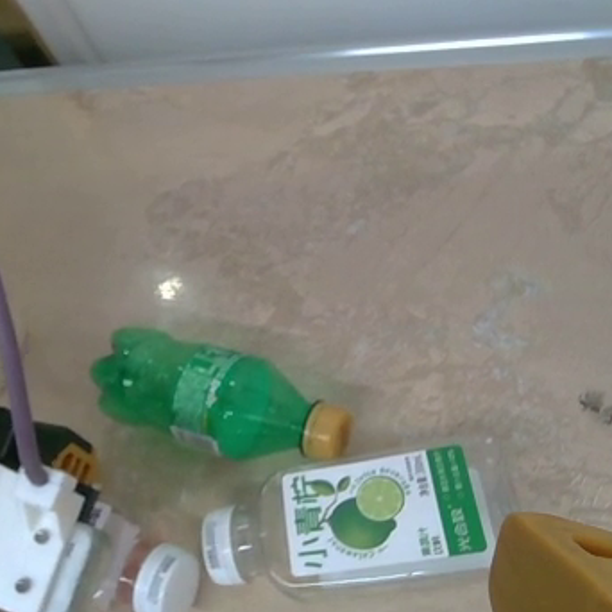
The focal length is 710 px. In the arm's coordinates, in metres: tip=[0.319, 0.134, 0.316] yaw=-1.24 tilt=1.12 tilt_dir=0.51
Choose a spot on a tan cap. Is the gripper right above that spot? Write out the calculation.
Tan cap: at (328, 423)
Where the gripper would land: below the image
Gap right in the image ≈ -0.029 m
Gap up in the image ≈ 0.136 m
Image right, in the arm's axes = (cos(yaw), sin(yaw)) = (cos(-1.24), sin(-1.24)) = (0.325, -0.946)
Image up, in the arm's axes = (-sin(yaw), cos(yaw)) = (0.946, 0.325)
Move = gap right × image right + gap up × image up = -0.029 × (0.325, -0.946) + 0.136 × (0.946, 0.325) = (0.119, 0.072) m
Target = tip + move = (0.319, 0.134) + (0.119, 0.072) = (0.438, 0.206) m
Length of the move = √(0.119² + 0.072²) = 0.139 m
Lined up (within 0.02 m)? 0.139 ≥ 0.02, so no
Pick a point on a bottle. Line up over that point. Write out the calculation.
Bottle: at (224, 403)
Where the gripper would land: below the image
Gap right in the image ≈ -0.083 m
Gap up in the image ≈ 0.150 m
Image right, in the arm's axes = (cos(yaw), sin(yaw)) = (cos(-1.24), sin(-1.24)) = (0.325, -0.946)
Image up, in the arm's axes = (-sin(yaw), cos(yaw)) = (0.946, 0.325)
Move = gap right × image right + gap up × image up = -0.083 × (0.325, -0.946) + 0.150 × (0.946, 0.325) = (0.115, 0.127) m
Target = tip + move = (0.319, 0.134) + (0.115, 0.127) = (0.434, 0.261) m
Length of the move = √(0.115² + 0.127²) = 0.171 m
Lined up to begin with (within 0.02 m)? 0.171 ≥ 0.02, so no
